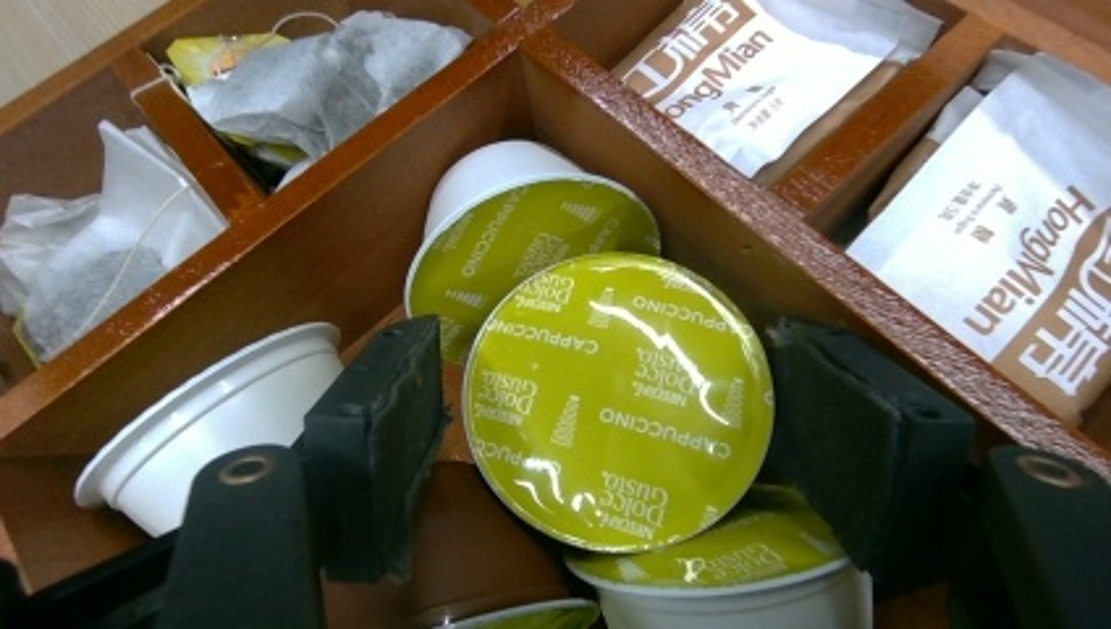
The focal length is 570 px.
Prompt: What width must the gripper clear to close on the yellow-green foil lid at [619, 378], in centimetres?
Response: 4.6 centimetres

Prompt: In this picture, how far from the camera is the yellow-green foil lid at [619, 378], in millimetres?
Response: 97 millimetres

